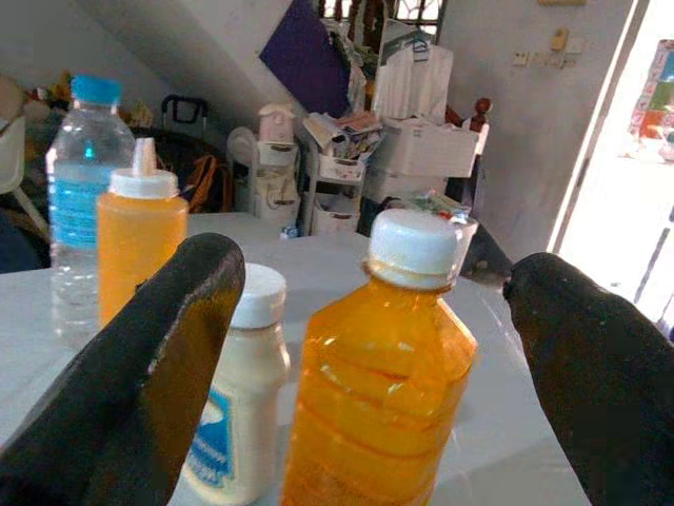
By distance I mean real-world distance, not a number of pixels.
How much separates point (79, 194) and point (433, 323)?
0.28 meters

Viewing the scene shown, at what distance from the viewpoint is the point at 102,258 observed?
261 mm

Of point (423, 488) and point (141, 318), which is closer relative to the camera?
point (141, 318)

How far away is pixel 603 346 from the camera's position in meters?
0.07

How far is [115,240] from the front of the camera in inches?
10.03

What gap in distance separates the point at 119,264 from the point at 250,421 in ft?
0.41

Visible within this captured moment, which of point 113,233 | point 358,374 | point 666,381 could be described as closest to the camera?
point 666,381

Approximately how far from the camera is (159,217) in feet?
0.85

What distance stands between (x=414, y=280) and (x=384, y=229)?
0.02 m

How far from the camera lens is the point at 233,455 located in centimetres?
22.6

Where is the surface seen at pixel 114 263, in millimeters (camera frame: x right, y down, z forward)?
(-133, 8, 259)

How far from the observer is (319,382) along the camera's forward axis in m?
0.14

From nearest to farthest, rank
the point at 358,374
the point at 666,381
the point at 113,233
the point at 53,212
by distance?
the point at 666,381, the point at 358,374, the point at 113,233, the point at 53,212

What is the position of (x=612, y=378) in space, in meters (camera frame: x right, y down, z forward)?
(0.043, 0.020, 0.066)

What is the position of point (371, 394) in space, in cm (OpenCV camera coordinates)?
(1.2, 4.6, 13.6)

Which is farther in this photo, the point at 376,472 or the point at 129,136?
the point at 129,136

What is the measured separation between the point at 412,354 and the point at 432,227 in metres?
0.04

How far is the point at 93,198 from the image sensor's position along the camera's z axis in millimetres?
307

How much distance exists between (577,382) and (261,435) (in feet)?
0.62

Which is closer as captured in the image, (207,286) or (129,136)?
(207,286)

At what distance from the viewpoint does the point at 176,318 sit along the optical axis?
0.216ft

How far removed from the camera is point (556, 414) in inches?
3.20

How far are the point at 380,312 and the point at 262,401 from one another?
4.34 inches
